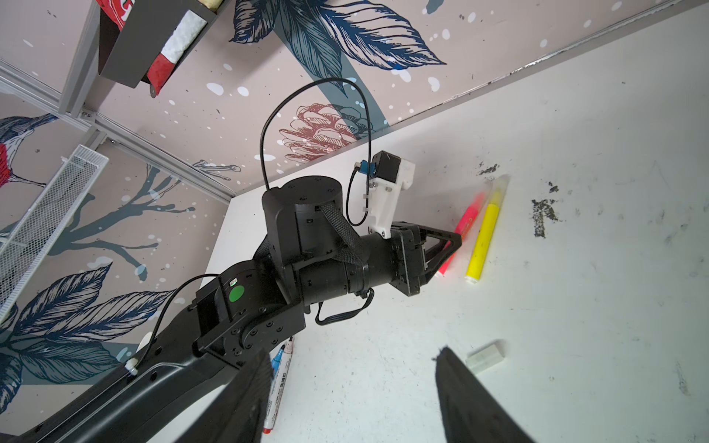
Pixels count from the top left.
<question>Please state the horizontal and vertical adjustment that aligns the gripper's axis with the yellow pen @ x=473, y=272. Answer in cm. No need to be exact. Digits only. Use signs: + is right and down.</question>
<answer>14, 10</answer>
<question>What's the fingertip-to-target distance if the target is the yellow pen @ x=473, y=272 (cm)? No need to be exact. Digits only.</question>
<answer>25</answer>
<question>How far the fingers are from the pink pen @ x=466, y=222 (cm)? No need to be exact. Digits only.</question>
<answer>29</answer>
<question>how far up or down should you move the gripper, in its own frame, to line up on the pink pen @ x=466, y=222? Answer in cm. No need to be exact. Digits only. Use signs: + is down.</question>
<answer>6</answer>
